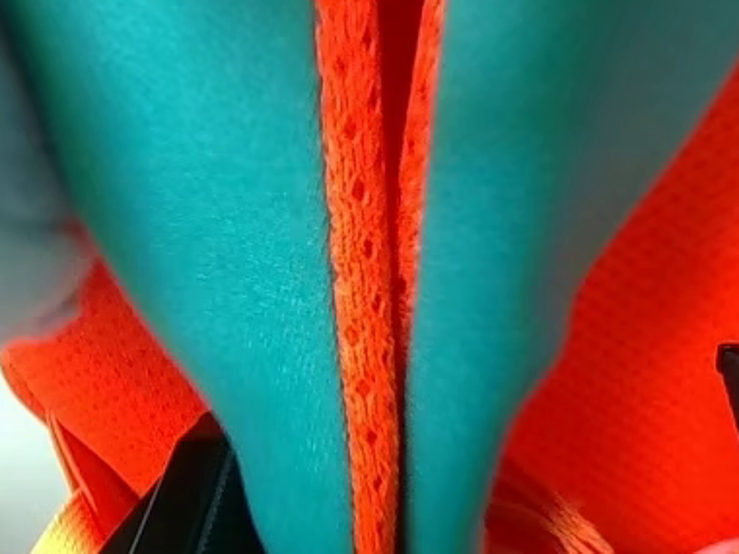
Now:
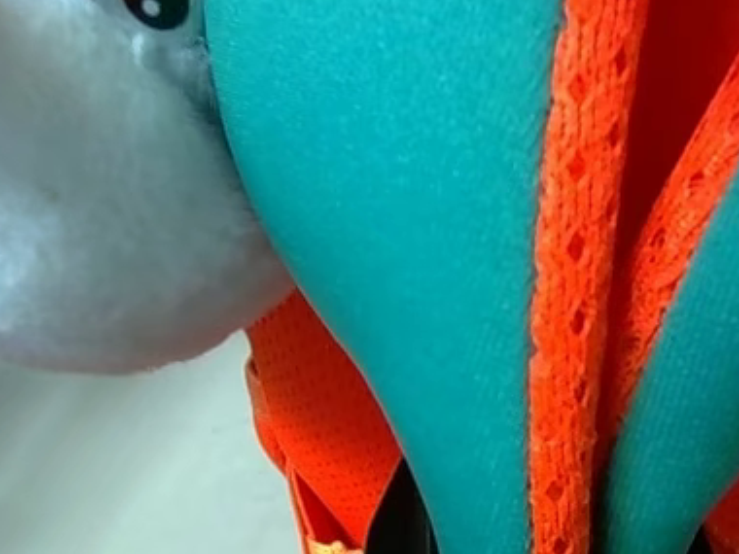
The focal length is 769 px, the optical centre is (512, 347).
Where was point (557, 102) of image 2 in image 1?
moved
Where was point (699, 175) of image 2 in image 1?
moved
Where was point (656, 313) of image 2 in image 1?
moved
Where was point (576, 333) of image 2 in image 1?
moved
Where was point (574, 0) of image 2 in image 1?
moved
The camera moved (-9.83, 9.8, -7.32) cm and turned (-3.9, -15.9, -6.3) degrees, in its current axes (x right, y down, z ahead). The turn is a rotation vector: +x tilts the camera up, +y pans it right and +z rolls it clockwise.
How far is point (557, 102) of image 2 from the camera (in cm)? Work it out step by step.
In image 1: it moved, so can't triangulate
Depth ≈ 5.5 cm
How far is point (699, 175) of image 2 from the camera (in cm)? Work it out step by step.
In image 1: it moved, so can't triangulate
Depth ≈ 5.9 cm
